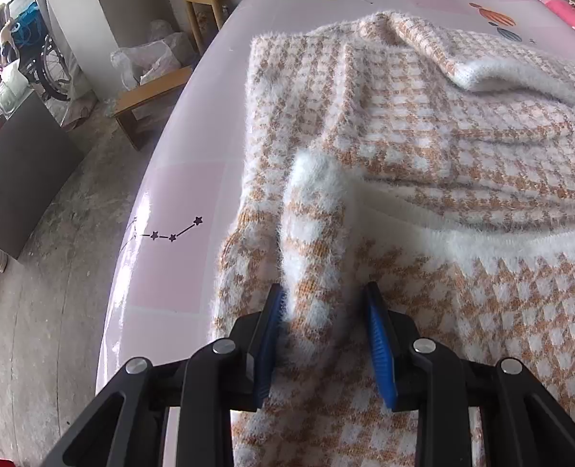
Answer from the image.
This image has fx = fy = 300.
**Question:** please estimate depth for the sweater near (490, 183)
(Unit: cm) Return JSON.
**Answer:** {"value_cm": 12.0}

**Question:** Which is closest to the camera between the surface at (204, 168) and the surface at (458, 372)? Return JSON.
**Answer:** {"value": "surface at (458, 372)"}

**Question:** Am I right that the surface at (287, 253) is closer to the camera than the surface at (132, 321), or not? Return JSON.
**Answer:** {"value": true}

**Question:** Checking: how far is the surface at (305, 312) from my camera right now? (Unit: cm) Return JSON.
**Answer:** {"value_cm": 9.7}

